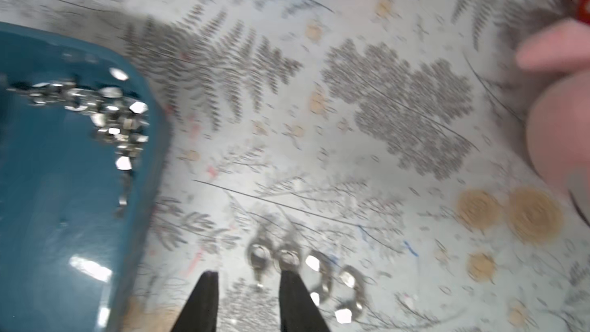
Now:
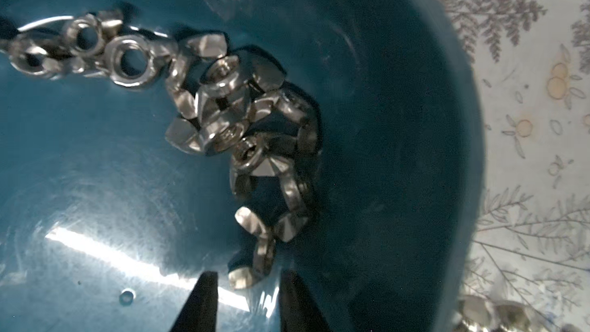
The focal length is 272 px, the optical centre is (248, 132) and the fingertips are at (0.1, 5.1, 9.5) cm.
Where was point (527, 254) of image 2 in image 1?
[309, 212]
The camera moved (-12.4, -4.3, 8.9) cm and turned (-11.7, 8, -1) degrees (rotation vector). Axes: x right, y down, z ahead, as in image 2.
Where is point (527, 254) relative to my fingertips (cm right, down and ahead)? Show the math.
In image 1: (309, 212)
Lens distortion: small
With the camera's turn undone = (309, 212) rotated by (11.7, -8, 1) degrees = (268, 154)
Disparity in x = 268 - 527 = -259 px
Pixels from centre = 268 - 248 = 20 px
Depth = (focal length × move right - pixels from centre × move ahead) / disparity = (272 × (-12.4) - 20 × 8.9) / (-259) = (-3372.8 - 178) / (-259) = -3550.8 / (-259) = 13.7 cm
Right of the camera ≈ 14.1 cm
Down from the camera ≈ 5.8 cm
From the fingertips = (right, down, depth) - fingertips = (14.1, 5.8, 13.7) - (0.1, 5.1, 9.5) = (14.0, 0.7, 4.2) cm
Between the fingers? no
